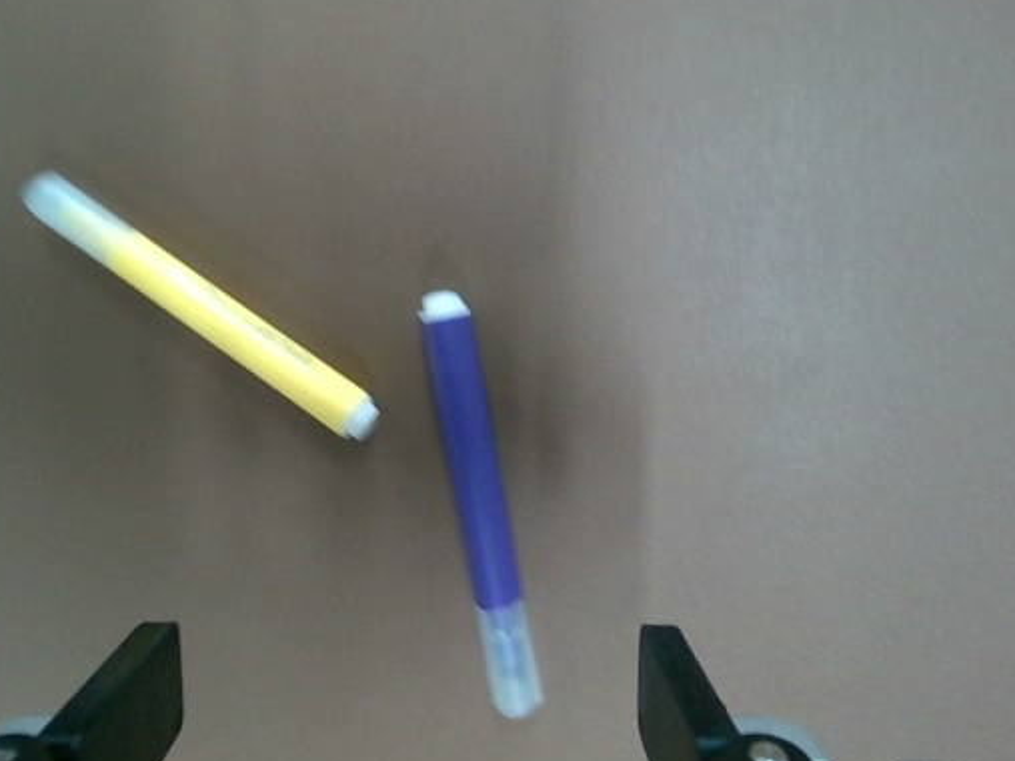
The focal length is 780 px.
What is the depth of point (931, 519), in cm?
22.2
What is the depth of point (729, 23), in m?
0.21
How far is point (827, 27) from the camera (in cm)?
21.1
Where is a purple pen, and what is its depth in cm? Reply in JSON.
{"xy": [473, 485], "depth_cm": 23.7}
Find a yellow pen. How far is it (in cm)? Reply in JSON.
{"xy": [201, 305], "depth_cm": 24.2}
